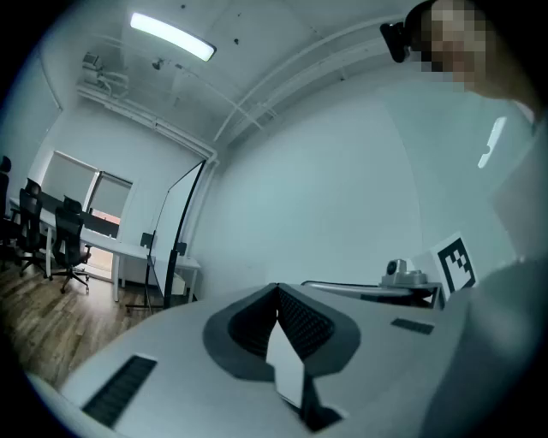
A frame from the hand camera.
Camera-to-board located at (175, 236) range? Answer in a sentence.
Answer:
From the viewpoint of this photo, the board located at (175, 236) is 62.6 cm away.
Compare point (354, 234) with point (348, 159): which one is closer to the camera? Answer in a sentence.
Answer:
Out of point (354, 234) and point (348, 159), closest to the camera is point (354, 234).
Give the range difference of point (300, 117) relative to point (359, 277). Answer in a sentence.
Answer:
Point (300, 117) sits deeper in the scene than point (359, 277), by 83.6 cm.
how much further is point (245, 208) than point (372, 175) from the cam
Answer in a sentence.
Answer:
Point (245, 208) sits deeper in the scene than point (372, 175), by 90.0 cm.
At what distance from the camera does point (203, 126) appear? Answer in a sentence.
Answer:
Along the camera's viewing axis, point (203, 126) is 226.6 cm out.
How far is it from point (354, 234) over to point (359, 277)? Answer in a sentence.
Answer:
A string stretched from point (354, 234) to point (359, 277) would measure 25.2 cm.
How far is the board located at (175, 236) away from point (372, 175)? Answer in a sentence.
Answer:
As the crow flies, the board located at (175, 236) to point (372, 175) is 127.1 cm.
